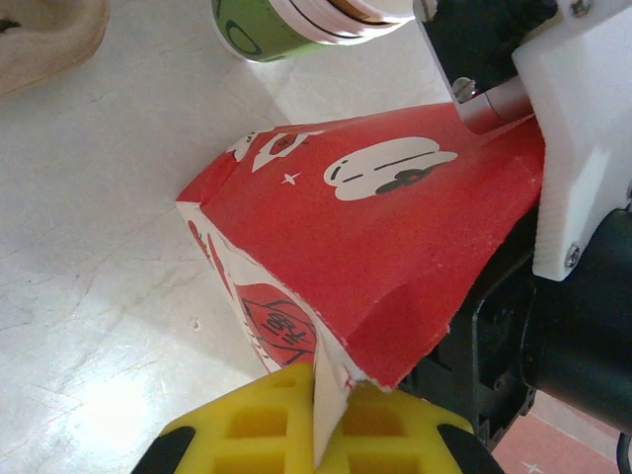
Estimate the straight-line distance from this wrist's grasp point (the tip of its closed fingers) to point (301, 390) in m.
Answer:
0.018

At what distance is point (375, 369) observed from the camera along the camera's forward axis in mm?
64

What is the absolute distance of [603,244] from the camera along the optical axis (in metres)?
0.092

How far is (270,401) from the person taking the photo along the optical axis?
0.235 feet

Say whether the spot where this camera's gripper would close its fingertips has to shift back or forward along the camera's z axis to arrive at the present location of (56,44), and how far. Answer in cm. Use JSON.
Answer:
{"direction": "forward", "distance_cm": 8.1}

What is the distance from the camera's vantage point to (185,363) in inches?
11.48

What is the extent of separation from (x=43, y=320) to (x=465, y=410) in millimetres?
250

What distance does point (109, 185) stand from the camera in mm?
246

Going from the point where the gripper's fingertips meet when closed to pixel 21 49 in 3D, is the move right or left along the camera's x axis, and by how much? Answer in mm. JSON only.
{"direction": "left", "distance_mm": 127}

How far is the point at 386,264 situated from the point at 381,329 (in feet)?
0.049

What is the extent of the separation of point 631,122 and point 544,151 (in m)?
0.019

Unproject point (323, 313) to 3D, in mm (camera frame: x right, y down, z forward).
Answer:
(2, 14, 74)

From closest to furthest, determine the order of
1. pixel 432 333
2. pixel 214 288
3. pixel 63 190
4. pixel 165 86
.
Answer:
1. pixel 432 333
2. pixel 63 190
3. pixel 165 86
4. pixel 214 288

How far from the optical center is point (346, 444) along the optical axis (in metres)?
0.059

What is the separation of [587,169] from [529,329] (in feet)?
0.138

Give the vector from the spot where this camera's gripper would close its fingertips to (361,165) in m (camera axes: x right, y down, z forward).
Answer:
(0.015, -0.057, 0.024)

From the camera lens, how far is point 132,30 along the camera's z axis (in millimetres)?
239

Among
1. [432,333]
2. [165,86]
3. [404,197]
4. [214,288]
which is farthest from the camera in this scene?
[214,288]

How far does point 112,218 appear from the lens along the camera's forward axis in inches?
9.85

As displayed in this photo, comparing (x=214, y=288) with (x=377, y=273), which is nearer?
(x=377, y=273)

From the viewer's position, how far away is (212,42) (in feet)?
0.870

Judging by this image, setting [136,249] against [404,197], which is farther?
[136,249]

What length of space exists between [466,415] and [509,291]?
3.4cm

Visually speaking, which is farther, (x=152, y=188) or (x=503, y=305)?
(x=152, y=188)

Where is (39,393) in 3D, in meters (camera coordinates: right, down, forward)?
(-0.172, 0.099, 0.244)

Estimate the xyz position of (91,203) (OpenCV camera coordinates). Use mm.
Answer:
(-138, -22, 242)

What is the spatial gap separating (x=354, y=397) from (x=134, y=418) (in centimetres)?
26.6
